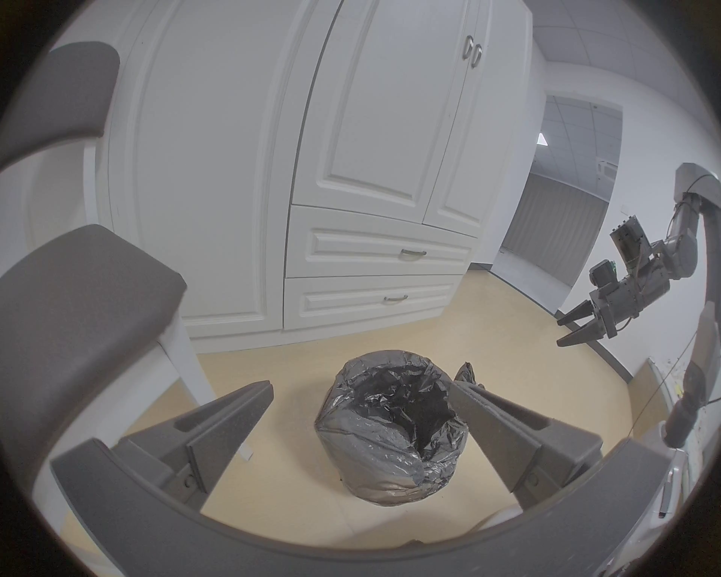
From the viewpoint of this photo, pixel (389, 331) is 80 centimetres away.
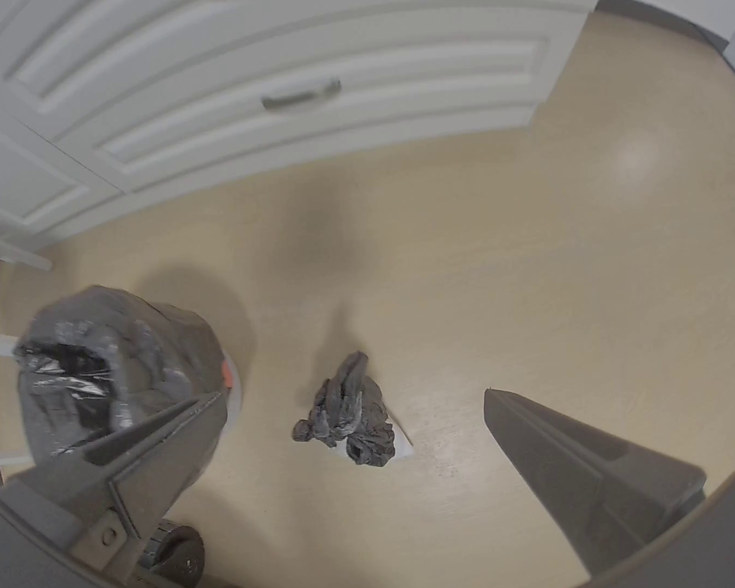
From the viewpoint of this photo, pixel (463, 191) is 44 centimetres away.
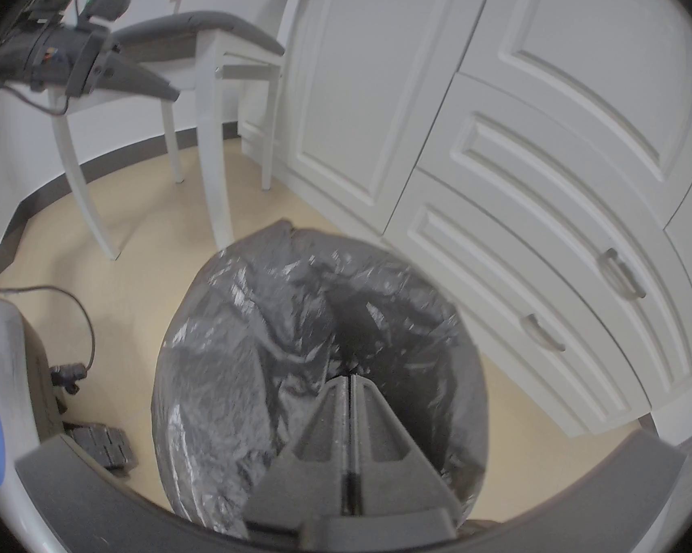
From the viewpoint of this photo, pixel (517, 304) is 33 centimetres away.
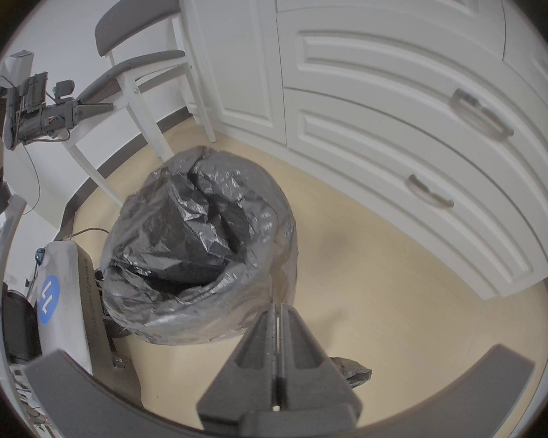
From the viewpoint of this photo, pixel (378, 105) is 22 centimetres away.
